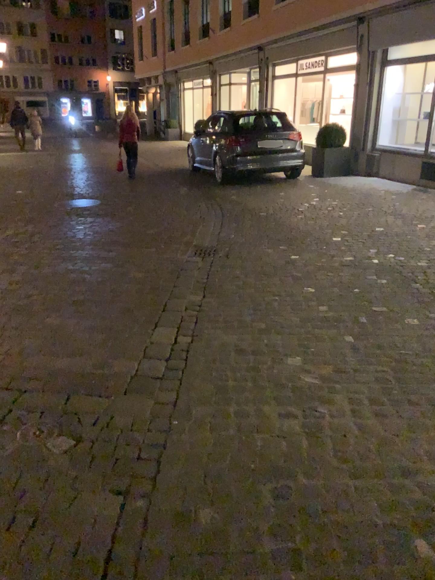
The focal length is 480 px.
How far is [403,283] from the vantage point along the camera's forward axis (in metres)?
3.93

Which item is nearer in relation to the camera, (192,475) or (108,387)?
(192,475)

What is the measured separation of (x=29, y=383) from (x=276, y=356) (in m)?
1.36

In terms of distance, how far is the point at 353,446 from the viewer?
1990 mm

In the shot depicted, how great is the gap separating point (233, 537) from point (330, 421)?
2.50 feet

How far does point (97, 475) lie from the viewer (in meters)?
1.89

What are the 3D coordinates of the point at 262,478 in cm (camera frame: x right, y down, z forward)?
(18, 74, 185)

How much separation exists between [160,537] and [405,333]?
205 centimetres

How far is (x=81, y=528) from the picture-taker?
1.65m

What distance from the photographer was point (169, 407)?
7.65 ft

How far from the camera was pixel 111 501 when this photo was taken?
1.77 meters

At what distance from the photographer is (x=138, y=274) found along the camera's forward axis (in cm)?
424

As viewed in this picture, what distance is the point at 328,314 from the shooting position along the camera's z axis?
3.35 meters

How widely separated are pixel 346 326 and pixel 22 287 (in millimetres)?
2519

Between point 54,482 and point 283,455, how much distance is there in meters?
0.90

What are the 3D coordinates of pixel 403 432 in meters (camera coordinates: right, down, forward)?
(0.80, 0.64, 2.06)

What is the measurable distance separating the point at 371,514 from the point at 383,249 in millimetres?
3586

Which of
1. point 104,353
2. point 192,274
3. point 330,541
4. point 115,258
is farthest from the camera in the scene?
point 115,258

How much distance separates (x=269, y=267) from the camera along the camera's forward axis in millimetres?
4441

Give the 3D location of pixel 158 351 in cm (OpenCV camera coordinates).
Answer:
(-35, 40, 289)

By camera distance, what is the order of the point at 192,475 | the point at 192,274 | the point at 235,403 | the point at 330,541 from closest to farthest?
the point at 330,541, the point at 192,475, the point at 235,403, the point at 192,274

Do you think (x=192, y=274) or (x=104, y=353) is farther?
(x=192, y=274)
